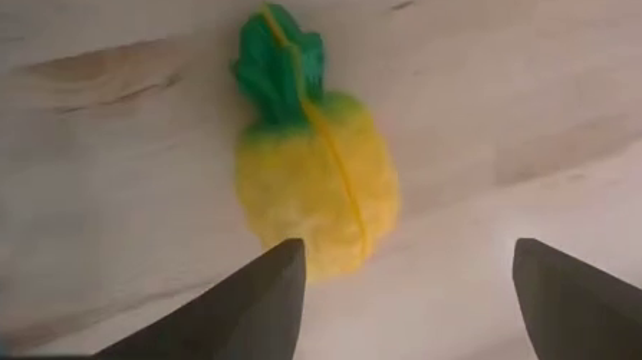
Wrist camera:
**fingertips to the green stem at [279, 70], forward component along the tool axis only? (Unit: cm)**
3

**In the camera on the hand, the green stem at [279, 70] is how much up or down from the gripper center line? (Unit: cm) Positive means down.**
-4

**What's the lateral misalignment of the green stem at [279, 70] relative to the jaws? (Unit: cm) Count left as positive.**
4

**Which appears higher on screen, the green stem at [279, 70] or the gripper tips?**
the green stem at [279, 70]

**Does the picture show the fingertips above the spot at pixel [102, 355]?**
yes

